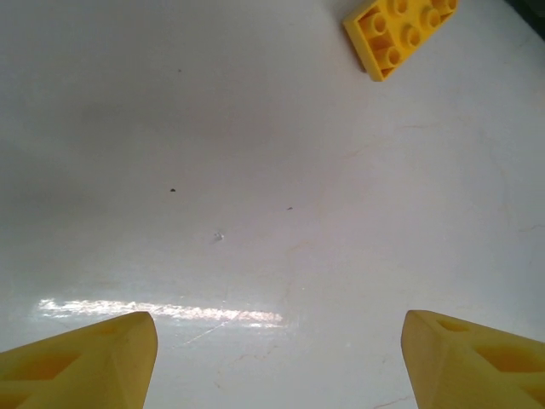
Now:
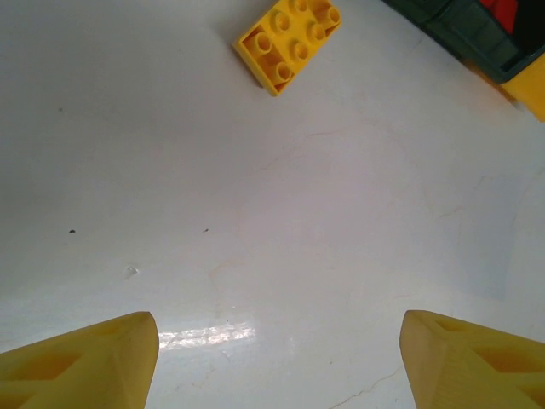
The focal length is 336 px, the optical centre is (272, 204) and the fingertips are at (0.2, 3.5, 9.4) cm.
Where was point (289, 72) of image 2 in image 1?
[398, 58]
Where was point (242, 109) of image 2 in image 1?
[342, 91]
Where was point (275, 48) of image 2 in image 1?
[388, 32]
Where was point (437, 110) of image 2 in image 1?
[534, 116]
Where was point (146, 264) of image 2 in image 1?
[231, 233]
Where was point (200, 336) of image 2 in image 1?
[269, 312]
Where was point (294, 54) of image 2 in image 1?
[406, 39]
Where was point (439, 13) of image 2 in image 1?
out of view
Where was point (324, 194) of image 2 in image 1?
[405, 190]
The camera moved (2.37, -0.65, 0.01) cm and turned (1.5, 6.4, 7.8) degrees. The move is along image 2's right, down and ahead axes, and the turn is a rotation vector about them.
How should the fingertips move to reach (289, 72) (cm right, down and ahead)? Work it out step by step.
Same point in image 1: (398, 58)
Lens distortion: small
Corrected for the turn = (398, 58) rotated by (-1.5, -6.4, -7.8) degrees = (337, 60)
Disparity in x = 337 − 289 = 48 px
Pixels from centre = 337 − 272 = 65 px
Depth = (focal length × move right − pixels from centre × move ahead) ÷ disparity = (336 × 2.37 − 65 × 0.01) ÷ 48 = (796.32 − 0.65) ÷ 48 = 795.67 ÷ 48 = 16.6 cm
Right of the camera = (x − centre x) × depth ÷ focal length = (289 − 272) × 16.6 ÷ 336 = 0.8 cm
Down from the camera = (y − centre y) × depth ÷ focal length = (72 − 204) × 16.6 ÷ 336 = -6.5 cm
Offset = (right, down, depth) − fingertips = (0.8, -6.5, 16.6) − (0.2, 3.5, 9.4) = (0.6, -10.0, 7.2) cm
Between the fingers? no
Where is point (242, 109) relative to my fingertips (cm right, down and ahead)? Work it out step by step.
Same point in image 1: (342, 91)
Lens distortion: small
Corrected for the turn = (342, 91) rotated by (-1.5, -6.4, -7.8) degrees = (288, 96)
Disparity in x = 288 − 242 = 46 px
Pixels from centre = 288 − 272 = 16 px
Depth = (focal length × move right − pixels from centre × move ahead) ÷ disparity = (336 × 2.37 − 16 × 0.01) ÷ 46 = (796.32 − 0.16) ÷ 46 = 796.16 ÷ 46 = 17.3 cm
Right of the camera = (x − centre x) × depth ÷ focal length = (242 − 272) × 17.3 ÷ 336 = -1.5 cm
Down from the camera = (y − centre y) × depth ÷ focal length = (109 − 204) × 17.3 ÷ 336 = -4.9 cm
Offset = (right, down, depth) − fingertips = (-1.5, -4.9, 17.3) − (0.2, 3.5, 9.4) = (-1.7, -8.4, 7.9) cm
Between the fingers? no
